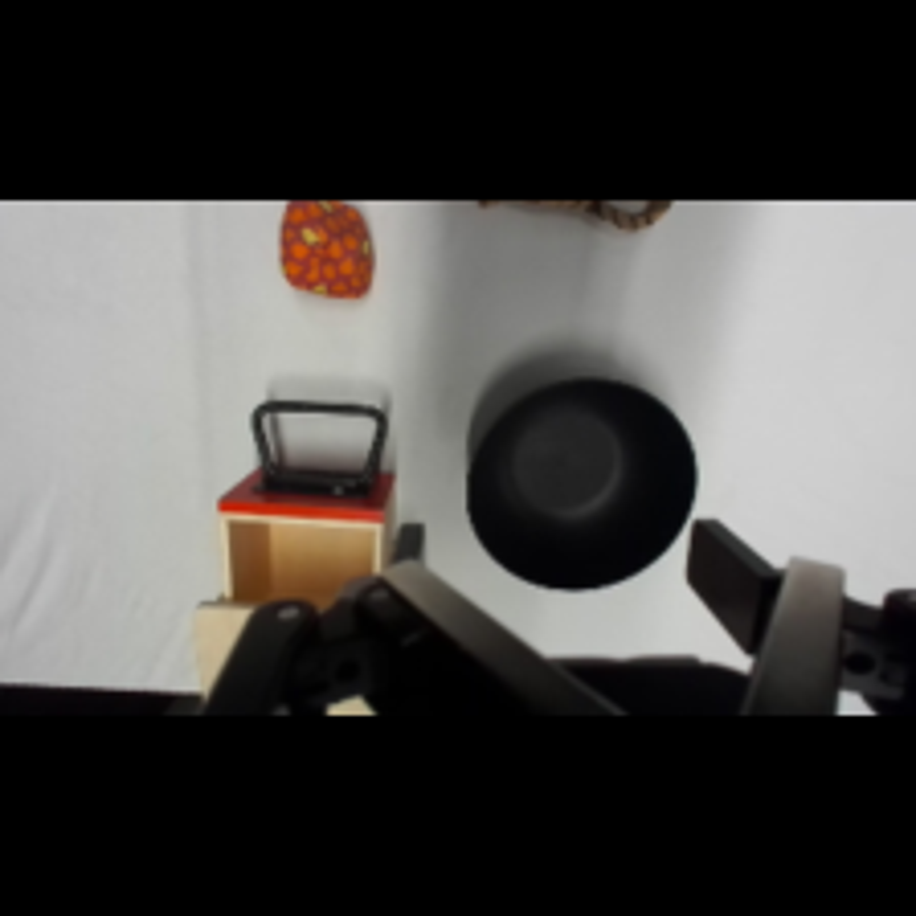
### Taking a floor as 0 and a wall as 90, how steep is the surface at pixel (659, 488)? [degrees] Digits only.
61

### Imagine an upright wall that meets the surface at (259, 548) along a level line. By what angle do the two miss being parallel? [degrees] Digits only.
2

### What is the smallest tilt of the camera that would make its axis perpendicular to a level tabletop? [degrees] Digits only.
18

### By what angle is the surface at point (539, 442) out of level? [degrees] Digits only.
1

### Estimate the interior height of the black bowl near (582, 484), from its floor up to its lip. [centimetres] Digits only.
5.9

